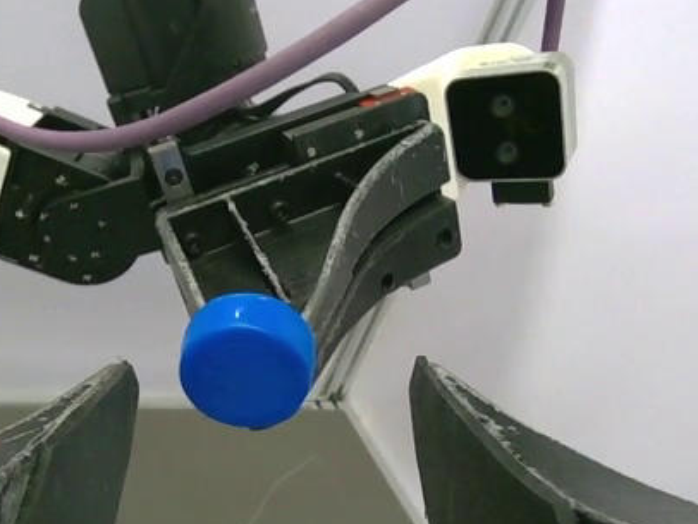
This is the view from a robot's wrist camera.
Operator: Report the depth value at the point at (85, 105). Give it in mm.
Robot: about 680 mm
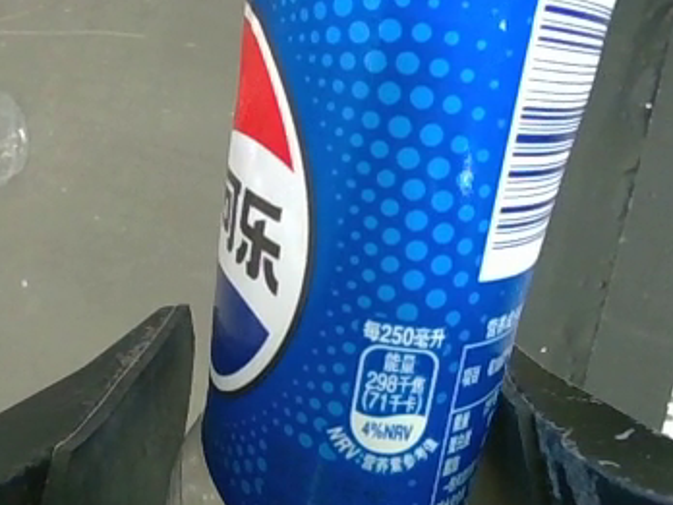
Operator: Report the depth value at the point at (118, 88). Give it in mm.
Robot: about 480 mm
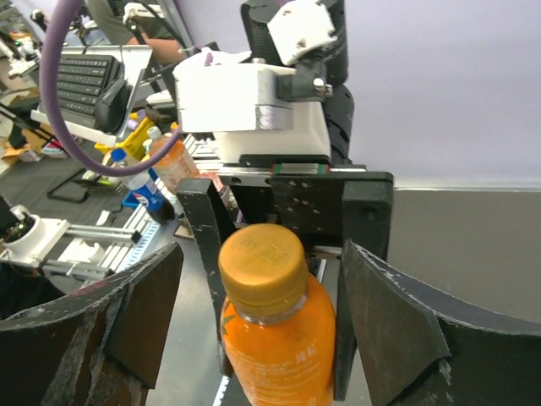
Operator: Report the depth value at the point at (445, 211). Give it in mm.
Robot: about 671 mm
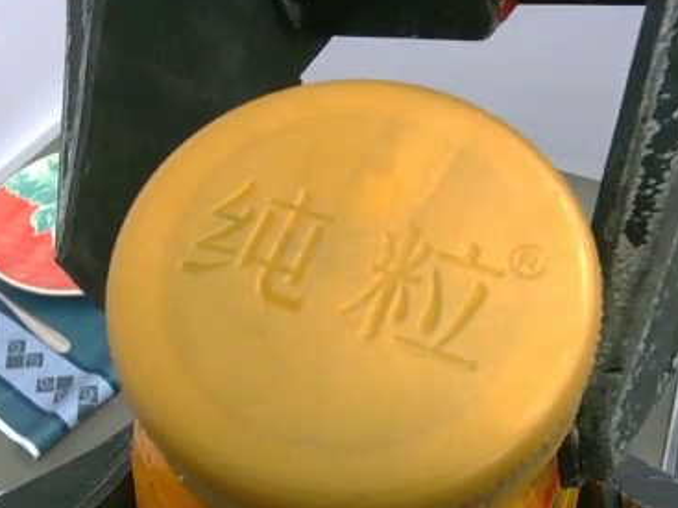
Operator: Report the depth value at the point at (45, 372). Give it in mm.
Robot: about 611 mm
